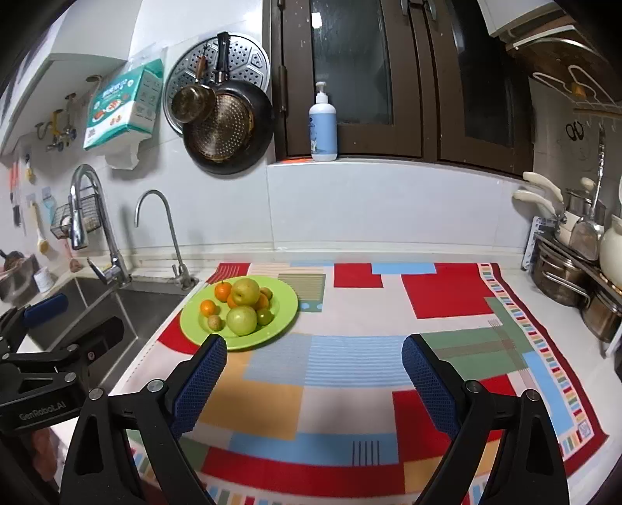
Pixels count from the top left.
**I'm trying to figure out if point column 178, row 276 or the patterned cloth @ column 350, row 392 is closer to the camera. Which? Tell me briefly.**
Closer: the patterned cloth @ column 350, row 392

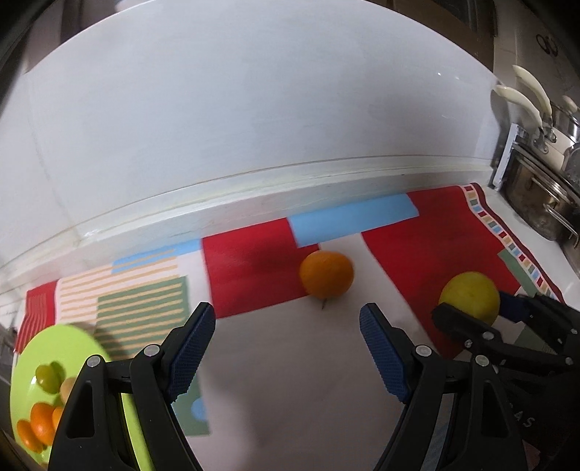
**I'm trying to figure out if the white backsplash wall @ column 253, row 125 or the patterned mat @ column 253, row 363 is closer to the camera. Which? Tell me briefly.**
Closer: the patterned mat

